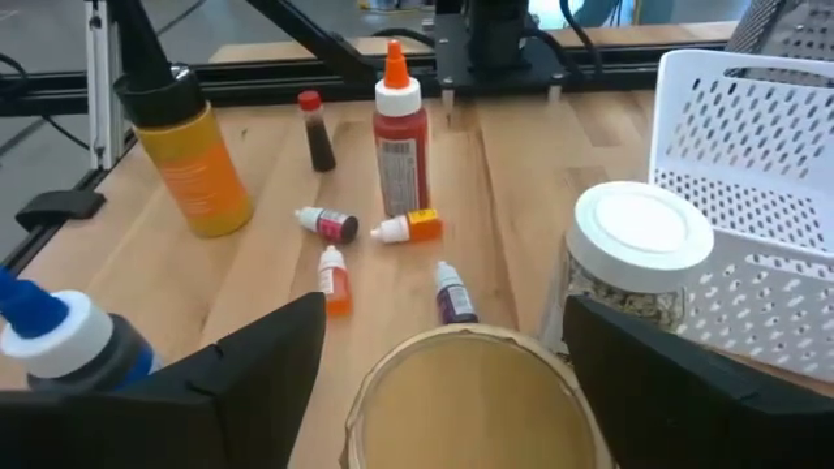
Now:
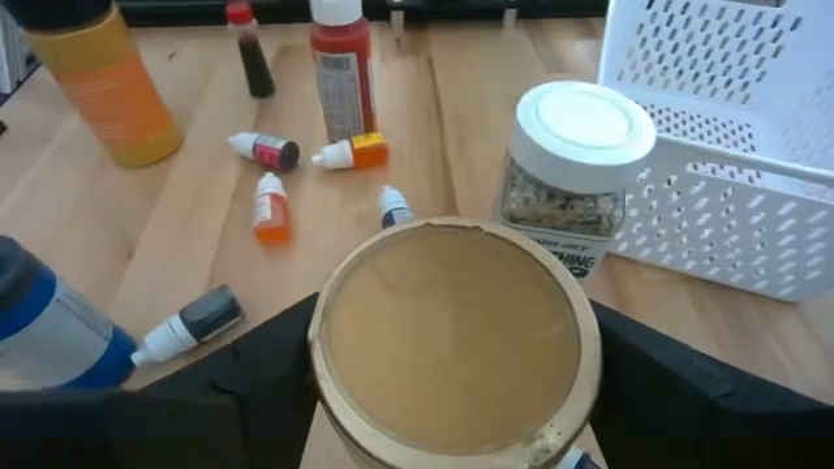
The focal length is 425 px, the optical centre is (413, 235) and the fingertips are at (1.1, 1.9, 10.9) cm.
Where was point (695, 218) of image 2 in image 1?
[758, 306]
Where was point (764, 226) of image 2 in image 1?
out of view
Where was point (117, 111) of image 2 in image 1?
[202, 190]
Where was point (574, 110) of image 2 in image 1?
[631, 212]
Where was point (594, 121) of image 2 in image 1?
[651, 225]
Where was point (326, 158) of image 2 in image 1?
[384, 232]
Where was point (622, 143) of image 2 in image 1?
[679, 248]
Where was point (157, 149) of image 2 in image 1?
[231, 221]
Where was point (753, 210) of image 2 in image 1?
[824, 302]
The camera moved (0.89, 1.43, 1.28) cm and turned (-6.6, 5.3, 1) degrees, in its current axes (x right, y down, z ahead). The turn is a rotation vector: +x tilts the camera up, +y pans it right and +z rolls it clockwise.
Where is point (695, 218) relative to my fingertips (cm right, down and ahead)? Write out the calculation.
Same point in image 1: (758, 306)
Lens distortion: small
Without the rotation = (758, 306) rotated by (6.6, -5.3, -1) degrees = (695, 248)
Parallax in y = 248 − 218 = 30 px
Pixels from centre = 248 − 235 = 13 px
Depth = (focal length × move down − pixels from centre × move ahead) / parallax = (425 × 1.43 − 13 × 1.28) / 30 = (607.75 − 16.64) / 30 = 591.11 / 30 = 19.7 cm
Right of the camera = (x − centre x) × depth / focal length = (695 − 413) × 19.7 / 425 = 13.1 cm
Down from the camera = (y − centre y) × depth / focal length = (218 − 235) × 19.7 / 425 = -0.8 cm
From the fingertips = (right, down, depth) − fingertips = (13.1, -0.8, 19.7) − (1.1, 1.9, 10.9) = (12.0, -2.7, 8.8) cm
If I closed now, would that point be between the fingertips? no
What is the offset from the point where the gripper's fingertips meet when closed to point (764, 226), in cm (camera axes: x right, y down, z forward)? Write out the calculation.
Same point in image 1: out of view, so can't triangulate
Depth by eye ≈ 17.9 cm
Right of the camera ≈ 15.0 cm
Down from the camera ≈ -0.4 cm
From the fingertips = (right, down, depth) − fingertips = (15.0, -0.4, 17.9) − (1.1, 1.9, 10.9) = (13.9, -2.3, 7.0) cm
If I closed now, would that point be between the fingertips? no
